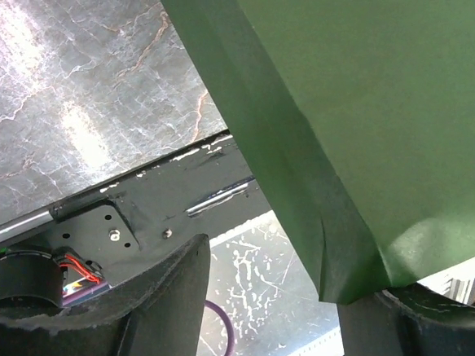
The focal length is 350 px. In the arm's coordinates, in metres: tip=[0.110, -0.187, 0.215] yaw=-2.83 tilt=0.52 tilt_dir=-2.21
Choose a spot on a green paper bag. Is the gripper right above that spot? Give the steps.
Green paper bag: pixel (418, 112)
Spot straight below the gripper: (167, 97)
Gap right in the picture ≈ 0.031 m
Gap up in the picture ≈ 0.063 m, after correcting for the viewing angle (in raw pixels, the point is below the landing spot)
Picture right, in the arm's axes = (cos(yaw), sin(yaw)) = (cos(-2.83), sin(-2.83)) = (-0.952, -0.307)
Picture up, in the arm's axes = (-sin(yaw), cos(yaw)) = (0.307, -0.952)
Move = gap right × picture right + gap up × picture up = 0.031 × (-0.952, -0.307) + 0.063 × (0.307, -0.952) = (-0.010, -0.069) m
Goal = tip + move = (0.110, -0.187) + (-0.010, -0.069) = (0.100, -0.256) m
Length of the move = √((-0.010)² + (-0.069)²) = 0.070 m
Lined up (within 0.02 m)? 0.070 ≥ 0.02, so no
